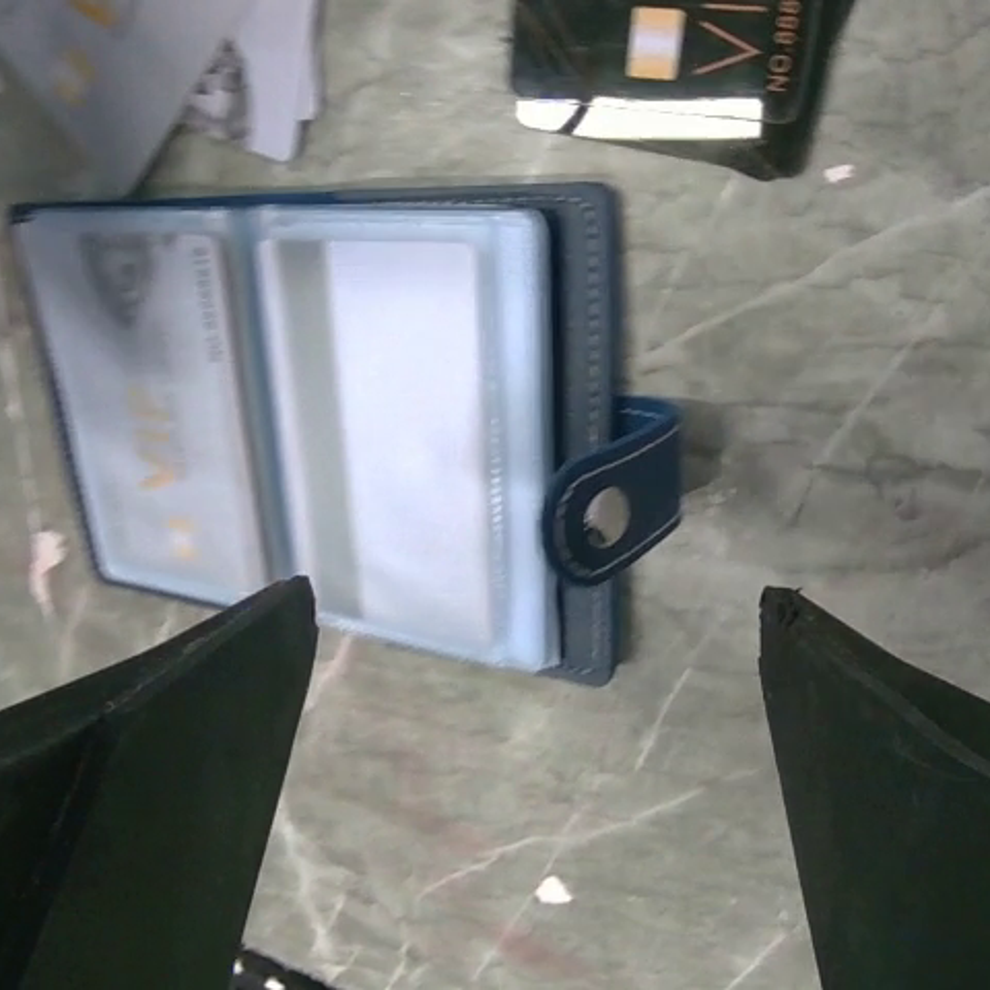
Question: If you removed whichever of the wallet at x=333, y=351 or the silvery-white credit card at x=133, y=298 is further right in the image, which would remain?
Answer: The silvery-white credit card.

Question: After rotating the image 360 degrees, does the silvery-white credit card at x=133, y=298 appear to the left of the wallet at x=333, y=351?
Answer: Yes.

